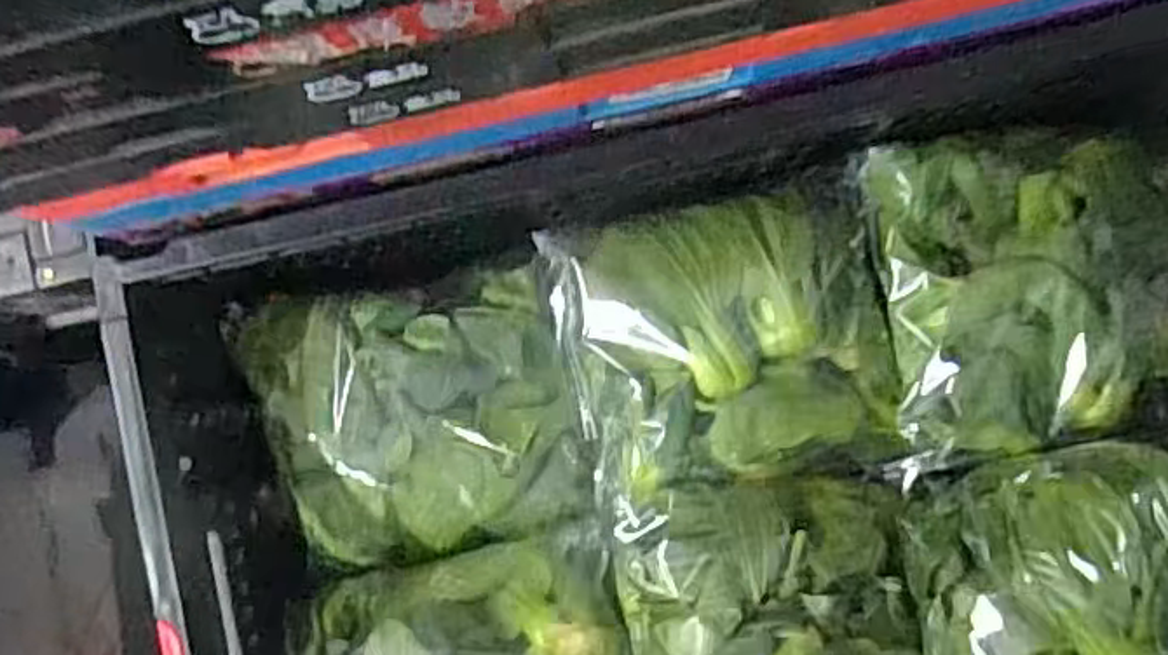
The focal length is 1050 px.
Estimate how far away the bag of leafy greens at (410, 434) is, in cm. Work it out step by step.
Edges: (271, 453), (569, 372)
Physical size ≈ 17.8 cm
Size in pixels = sqrt((569 - 271)^2 + (453 - 372)^2) = 309 px
Depth = focal length * physical size / size in pixels = 1050 * 17.8 / 309 = 60.5 cm
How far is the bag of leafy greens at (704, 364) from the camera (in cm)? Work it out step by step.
Edges: (559, 341), (878, 284)
Physical size ≈ 17.9 cm
Size in pixels = sqrt((878 - 559)^2 + (341 - 284)^2) = 324 px
Depth = focal length * physical size / size in pixels = 1050 * 17.9 / 324 = 58.0 cm
